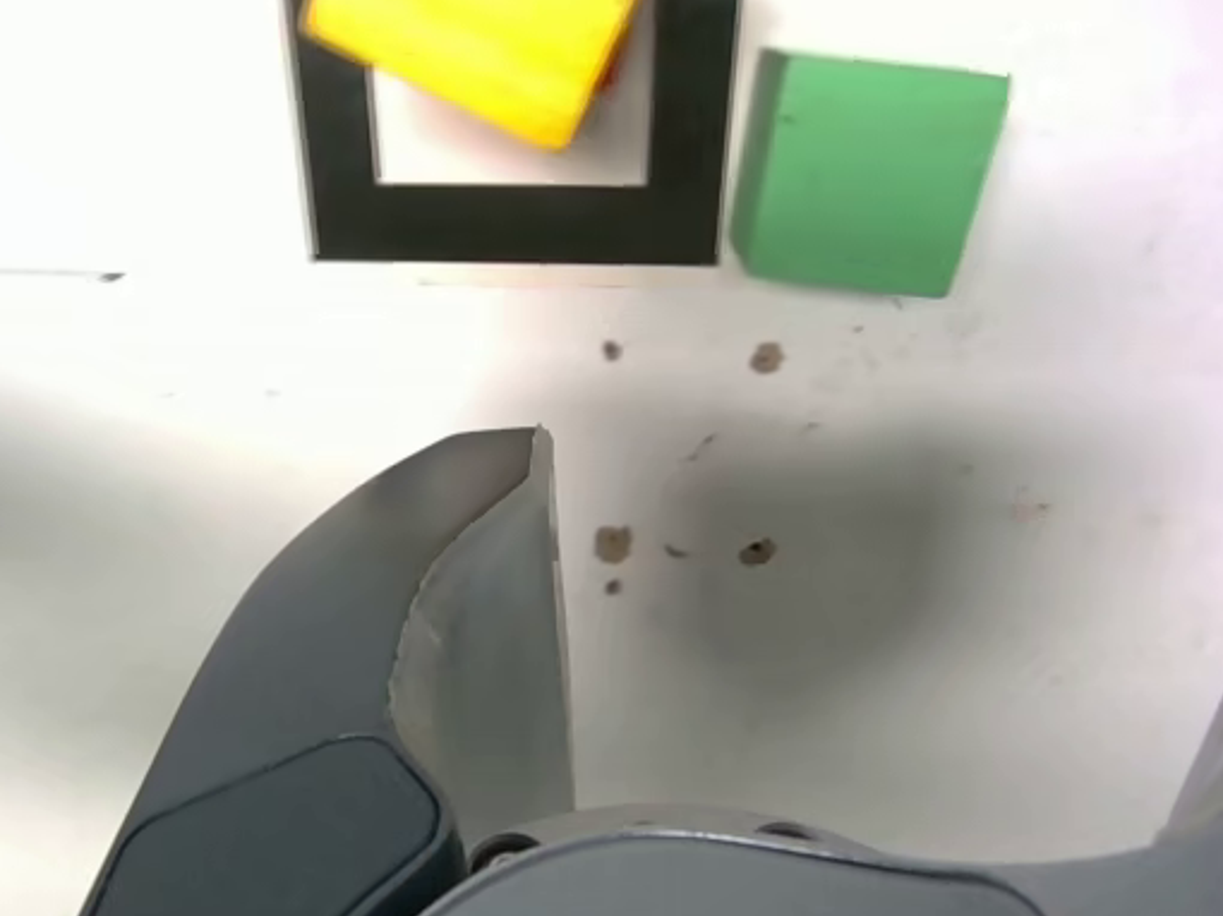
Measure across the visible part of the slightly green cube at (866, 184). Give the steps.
Actual size ≈ 4.0 cm
Edge pixels: (852, 290), (882, 64)
Size in the image = √((882 - 852)² + (290 - 64)²) = 228 px
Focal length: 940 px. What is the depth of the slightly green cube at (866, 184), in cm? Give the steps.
Distance = focal length × actual size / size in the image = 940 × 4.0 / 228 = 16.5 cm
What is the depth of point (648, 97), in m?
0.20
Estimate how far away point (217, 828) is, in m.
0.07
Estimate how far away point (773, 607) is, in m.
0.27
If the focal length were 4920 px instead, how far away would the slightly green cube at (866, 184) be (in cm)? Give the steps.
Distance = focal length × actual size / size in the image = 4920 × 4.0 / 228 = 86.3 cm
